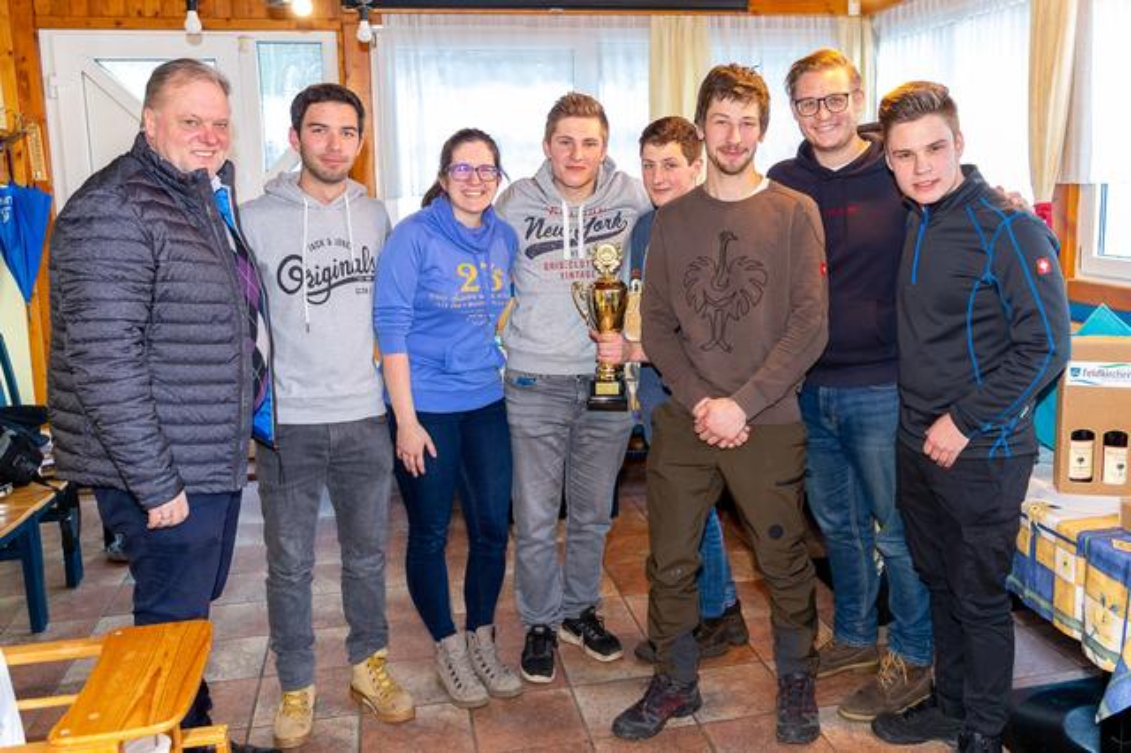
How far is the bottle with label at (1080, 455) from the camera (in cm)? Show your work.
Edge pixels: (1081, 429), (1080, 481)
True span: about 12.8 cm
Span in pixels = sqrt((1081 - 1080)^2 + (481 - 429)^2) = 52 px
Focal length: about 980 px
Distance from the camera = focal length * true span / span in pixels = 980 * 12.8 / 52 = 241.2 cm
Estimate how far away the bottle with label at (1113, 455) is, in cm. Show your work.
Edge pixels: (1115, 430), (1114, 486)
True span: about 13.7 cm
Span in pixels = sqrt((1115 - 1114)^2 + (486 - 430)^2) = 56 px
Distance from the camera = focal length * true span / span in pixels = 980 * 13.7 / 56 = 239.8 cm
